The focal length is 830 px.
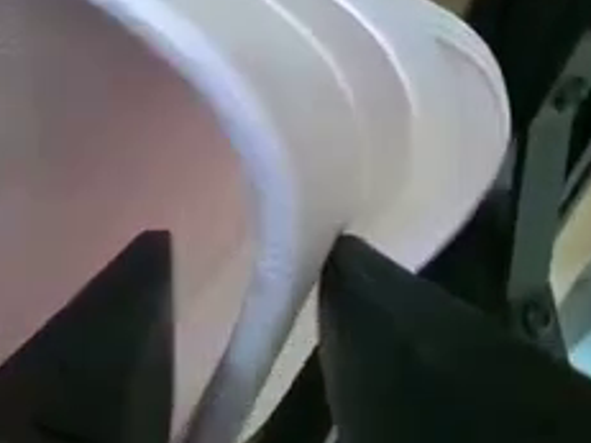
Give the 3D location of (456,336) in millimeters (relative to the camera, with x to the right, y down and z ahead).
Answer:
(14, 10, 80)

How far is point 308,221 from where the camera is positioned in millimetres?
97

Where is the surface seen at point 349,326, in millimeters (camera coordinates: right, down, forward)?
(5, 11, 95)

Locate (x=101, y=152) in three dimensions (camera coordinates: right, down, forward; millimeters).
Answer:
(-30, -11, 126)

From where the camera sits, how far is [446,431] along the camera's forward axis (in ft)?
0.24

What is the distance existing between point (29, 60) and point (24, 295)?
4.6 centimetres

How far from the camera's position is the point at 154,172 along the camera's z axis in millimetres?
136

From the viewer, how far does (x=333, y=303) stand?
10.1cm

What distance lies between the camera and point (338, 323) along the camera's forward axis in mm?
99

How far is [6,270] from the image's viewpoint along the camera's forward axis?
0.13 meters

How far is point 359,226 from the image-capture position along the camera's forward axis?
0.367 feet

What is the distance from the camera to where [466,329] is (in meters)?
0.08

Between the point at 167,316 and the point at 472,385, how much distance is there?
0.03 metres

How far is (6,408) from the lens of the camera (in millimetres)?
61
